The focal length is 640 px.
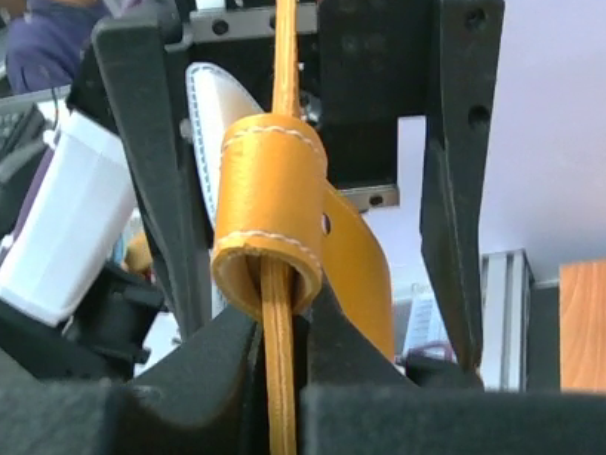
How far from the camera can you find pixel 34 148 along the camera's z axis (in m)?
0.570

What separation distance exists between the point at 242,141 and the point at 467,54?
134 mm

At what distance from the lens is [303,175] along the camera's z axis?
9.3 cm

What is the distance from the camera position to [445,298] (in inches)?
8.34

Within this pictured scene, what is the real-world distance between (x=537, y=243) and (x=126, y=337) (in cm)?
48.3

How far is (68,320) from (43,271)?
56mm

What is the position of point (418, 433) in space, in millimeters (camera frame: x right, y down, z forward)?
(6, 10, 33)

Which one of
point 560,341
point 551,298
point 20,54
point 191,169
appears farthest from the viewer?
point 20,54

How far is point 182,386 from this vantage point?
79 mm

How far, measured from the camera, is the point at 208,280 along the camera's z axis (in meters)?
0.201

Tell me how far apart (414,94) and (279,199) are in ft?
0.504

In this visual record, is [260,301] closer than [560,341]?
Yes

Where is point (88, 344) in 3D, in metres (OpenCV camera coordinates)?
(-0.152, 0.082, 0.459)

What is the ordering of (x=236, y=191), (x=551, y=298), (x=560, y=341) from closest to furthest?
(x=236, y=191) → (x=560, y=341) → (x=551, y=298)

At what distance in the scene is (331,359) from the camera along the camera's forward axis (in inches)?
3.52

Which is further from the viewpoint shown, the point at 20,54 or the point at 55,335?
the point at 20,54

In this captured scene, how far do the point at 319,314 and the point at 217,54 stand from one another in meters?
0.139

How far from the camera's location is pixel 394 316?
75.9cm

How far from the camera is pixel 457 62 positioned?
20.5cm

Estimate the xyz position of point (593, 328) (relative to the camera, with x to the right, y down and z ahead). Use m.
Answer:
(0.285, 0.098, 0.623)

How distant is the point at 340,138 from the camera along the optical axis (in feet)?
0.817

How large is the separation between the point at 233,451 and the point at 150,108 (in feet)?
0.519

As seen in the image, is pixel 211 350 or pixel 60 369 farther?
pixel 60 369
